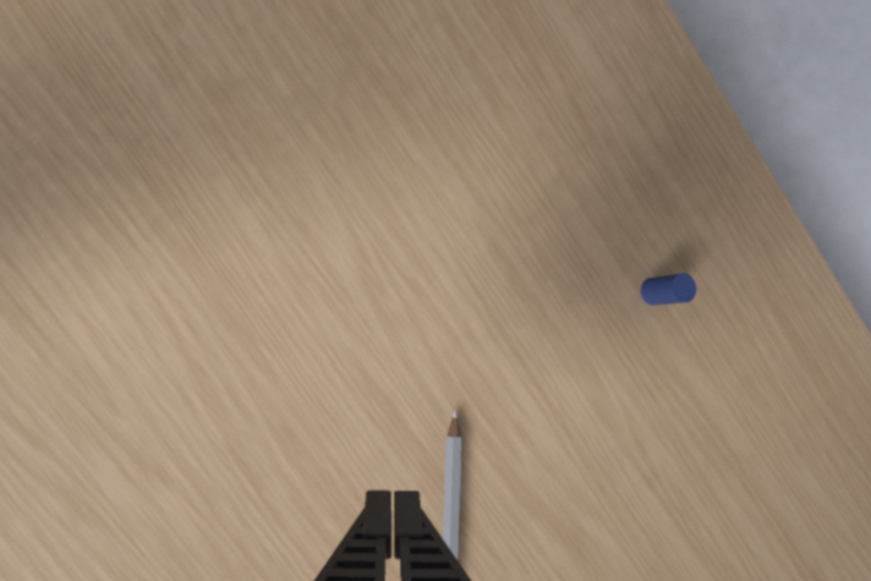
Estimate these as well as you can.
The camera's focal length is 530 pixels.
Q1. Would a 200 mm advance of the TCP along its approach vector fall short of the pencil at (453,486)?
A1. nope

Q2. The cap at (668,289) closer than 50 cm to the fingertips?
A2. yep

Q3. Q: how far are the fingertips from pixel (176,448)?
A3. Approximately 12.6 cm.

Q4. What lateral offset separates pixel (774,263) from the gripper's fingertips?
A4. Approximately 25.4 cm right.

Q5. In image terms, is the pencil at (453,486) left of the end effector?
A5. nope

